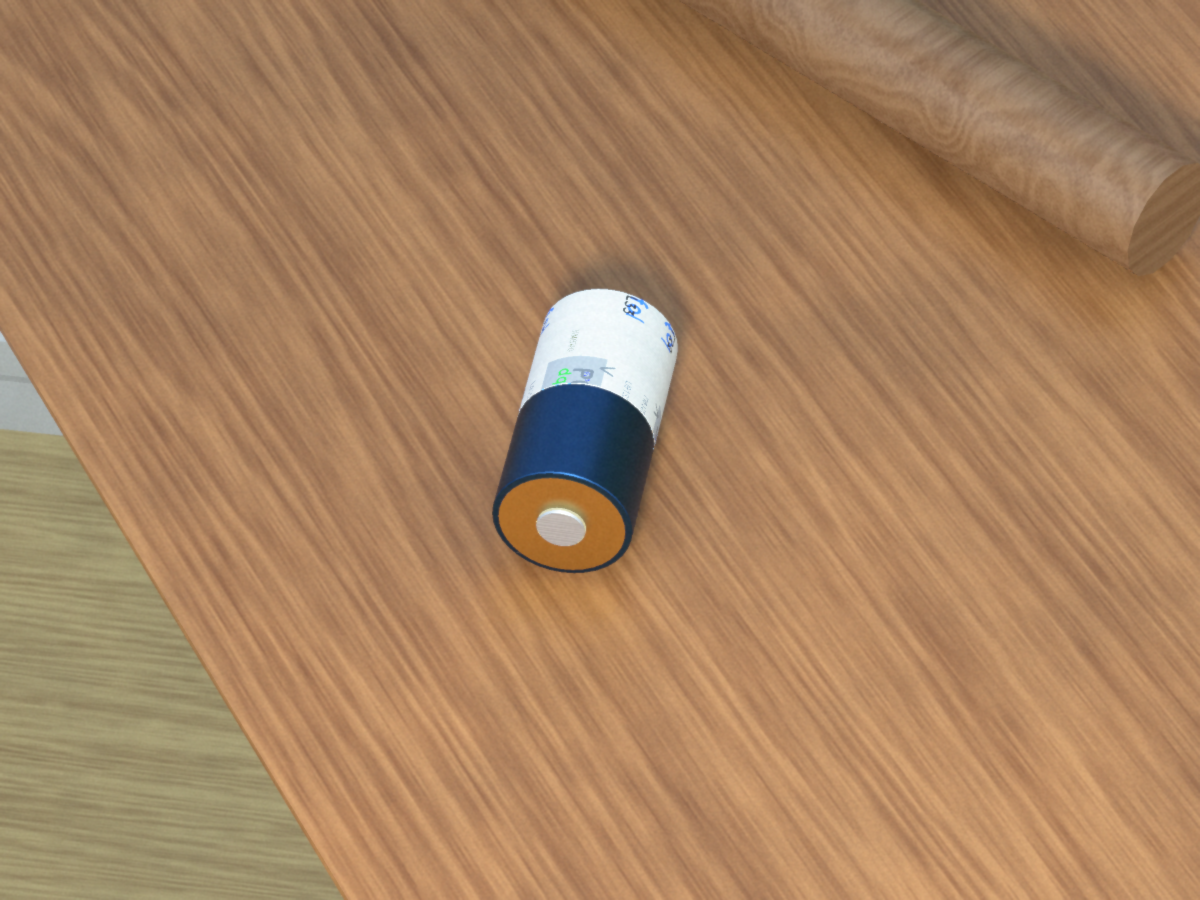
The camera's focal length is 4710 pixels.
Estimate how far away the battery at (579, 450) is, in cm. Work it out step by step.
Real size ~ 5.6 cm
Opposite edges: (550, 569), (619, 292)
Apparent size = sqrt((619 - 550)**2 + (569 - 292)**2) = 285 px
Depth = focal length * real size / apparent size = 4710 * 5.6 / 285 = 92.5 cm
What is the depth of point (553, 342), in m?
0.88
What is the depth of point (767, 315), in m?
0.92
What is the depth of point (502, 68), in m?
0.97
